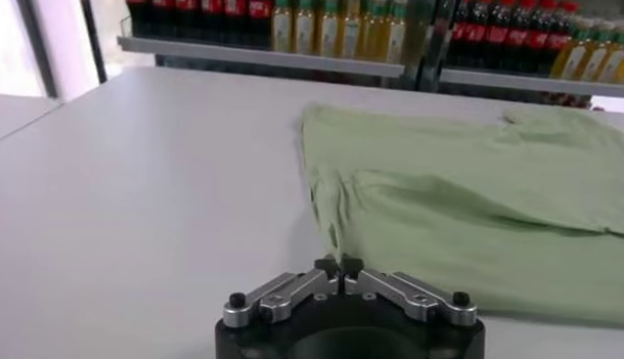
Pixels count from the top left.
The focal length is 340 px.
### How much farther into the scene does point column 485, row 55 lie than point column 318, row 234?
84.0 centimetres

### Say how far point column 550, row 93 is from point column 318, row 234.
149.9 centimetres

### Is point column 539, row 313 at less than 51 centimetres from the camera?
yes

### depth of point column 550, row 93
134.5 centimetres

